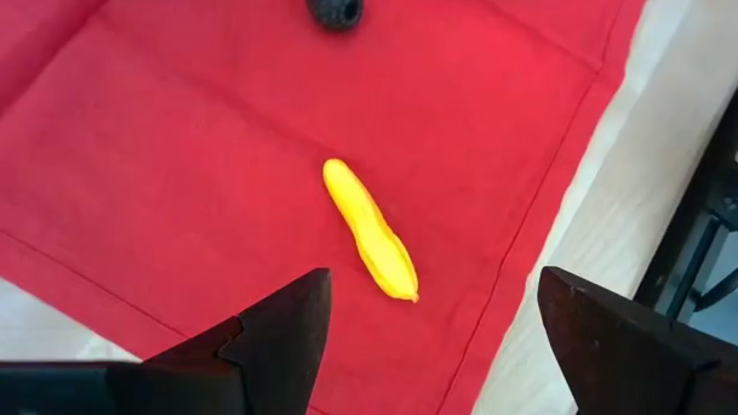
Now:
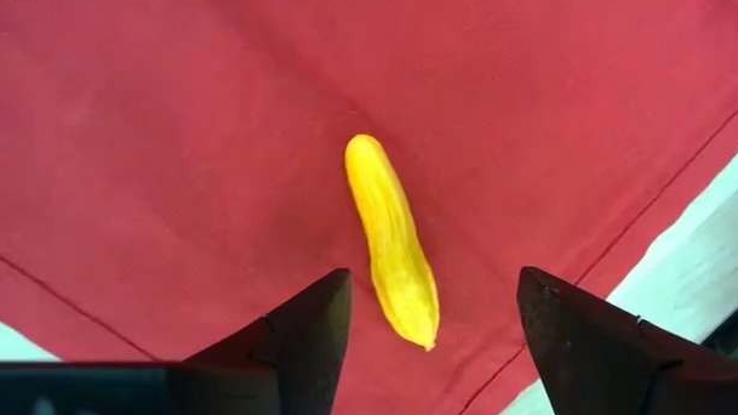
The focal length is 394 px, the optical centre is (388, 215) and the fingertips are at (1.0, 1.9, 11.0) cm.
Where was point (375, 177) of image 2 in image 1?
[345, 185]
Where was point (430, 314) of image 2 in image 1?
[409, 275]
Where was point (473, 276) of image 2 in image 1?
[434, 243]
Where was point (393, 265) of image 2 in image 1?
[371, 241]
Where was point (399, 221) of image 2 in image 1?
[368, 210]
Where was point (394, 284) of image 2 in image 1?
[376, 256]
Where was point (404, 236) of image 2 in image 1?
[374, 219]
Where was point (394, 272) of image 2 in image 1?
[374, 247]
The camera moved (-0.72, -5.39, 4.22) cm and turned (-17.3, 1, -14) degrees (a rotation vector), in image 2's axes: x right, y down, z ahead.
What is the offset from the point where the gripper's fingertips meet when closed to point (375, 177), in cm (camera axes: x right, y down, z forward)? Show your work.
Same point in image 1: (345, 185)
Lens distortion: small
With the camera's turn undone = (345, 185) rotated by (17.3, -1, 14) degrees = (359, 48)
Shift in y = 48 - 177 = -129 px
Pixels from centre = 48 - 215 = -167 px
Depth = (focal length * move down - pixels from centre * move ahead) / shift = (394 * (-5.39) - (-167) * 4.22) / (-129) = (-2123.66 - (-704.74)) / (-129) = -1418.92 / (-129) = 11.0 cm
Right of the camera = (x - centre x) * depth / focal length = (375 - 388) * 11.0 / 394 = -0.4 cm
Down from the camera = (y - centre y) * depth / focal length = (177 - 215) * 11.0 / 394 = -1.1 cm
Offset = (right, down, depth) - fingertips = (-0.4, -1.1, 11.0) - (1.0, 1.9, 11.0) = (-1.4, -3.0, 0.0) cm
Between the fingers? no
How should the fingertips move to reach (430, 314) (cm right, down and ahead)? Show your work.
Same point in image 1: (409, 275)
Lens distortion: small
With the camera's turn undone = (409, 275) rotated by (17.3, -1, 14) degrees = (402, 159)
Shift in y = 159 - 314 = -155 px
Pixels from centre = 159 - 215 = -56 px
Depth = (focal length * move down - pixels from centre * move ahead) / shift = (394 * (-5.39) - (-56) * 4.22) / (-155) = (-2123.66 - (-236.32)) / (-155) = -1887.34 / (-155) = 12.2 cm
Right of the camera = (x - centre x) * depth / focal length = (430 - 388) * 12.2 / 394 = 1.3 cm
Down from the camera = (y - centre y) * depth / focal length = (314 - 215) * 12.2 / 394 = 3.1 cm
Offset = (right, down, depth) - fingertips = (1.3, 3.1, 12.2) - (1.0, 1.9, 11.0) = (0.3, 1.2, 1.2) cm
Between the fingers? maybe
